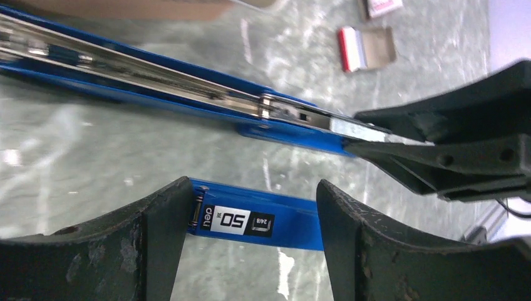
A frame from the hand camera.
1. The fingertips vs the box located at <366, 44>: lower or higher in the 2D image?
The fingertips are lower in the 2D image.
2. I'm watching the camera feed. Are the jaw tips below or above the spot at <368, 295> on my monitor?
In the photo, the jaw tips are above the spot at <368, 295>.
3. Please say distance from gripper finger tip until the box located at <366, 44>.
I'd put it at 0.212 meters.
